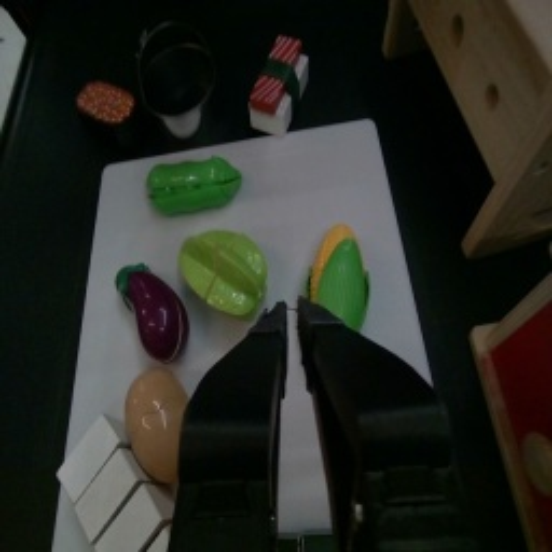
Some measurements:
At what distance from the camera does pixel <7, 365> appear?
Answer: 26.9 centimetres
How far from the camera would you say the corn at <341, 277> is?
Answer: 23.0 centimetres
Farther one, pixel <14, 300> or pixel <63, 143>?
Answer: pixel <63, 143>
